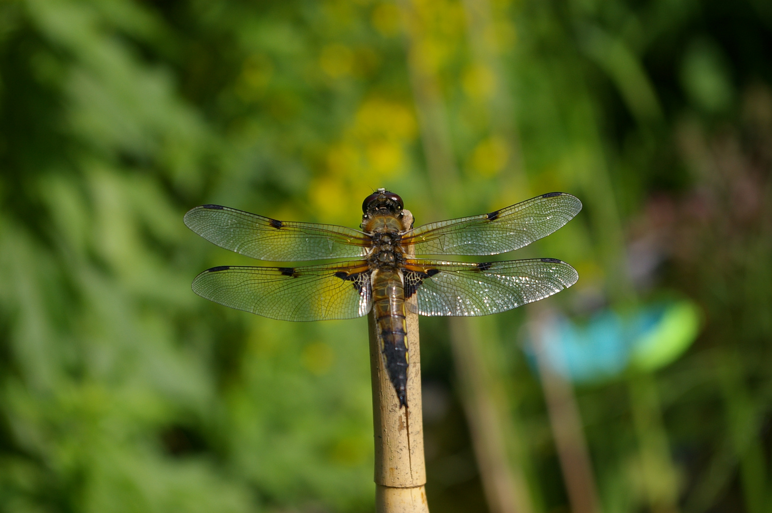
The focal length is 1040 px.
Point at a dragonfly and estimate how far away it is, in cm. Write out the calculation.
Location: (385, 265)
Edges: (194, 280), (564, 262)
Size in the image = sqrt((564 - 194)**2 + (280 - 262)**2) = 370 px
Physical size ~ 7.1 cm
Depth = focal length * physical size / size in the image = 1040 * 7.1 / 370 = 20.0 cm
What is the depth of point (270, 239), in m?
0.209
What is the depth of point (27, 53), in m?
0.259
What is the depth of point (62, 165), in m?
0.265
